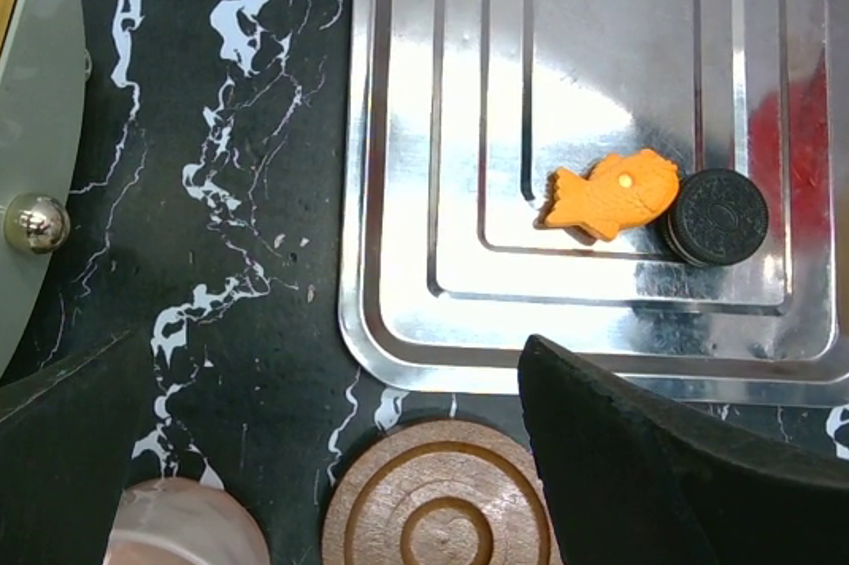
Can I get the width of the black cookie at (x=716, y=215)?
around 1.8 in
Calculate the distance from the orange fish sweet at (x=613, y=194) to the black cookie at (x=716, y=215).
around 2.0 in
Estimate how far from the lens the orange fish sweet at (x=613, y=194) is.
around 11.0 in
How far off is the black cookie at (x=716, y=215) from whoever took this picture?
around 11.1 in
